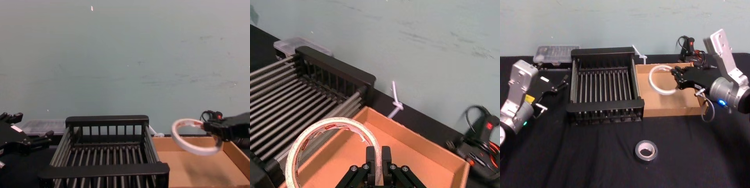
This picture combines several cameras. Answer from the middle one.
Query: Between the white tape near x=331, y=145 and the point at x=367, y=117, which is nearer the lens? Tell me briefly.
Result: Looks like the white tape near x=331, y=145.
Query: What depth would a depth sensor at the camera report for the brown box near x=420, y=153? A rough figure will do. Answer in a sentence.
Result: The brown box near x=420, y=153 sits about 32 cm away.
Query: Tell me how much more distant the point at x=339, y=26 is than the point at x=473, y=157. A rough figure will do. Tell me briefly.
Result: Roughly 16 cm farther from the camera.
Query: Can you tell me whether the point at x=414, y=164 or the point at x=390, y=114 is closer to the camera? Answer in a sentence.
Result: That's the point at x=414, y=164.
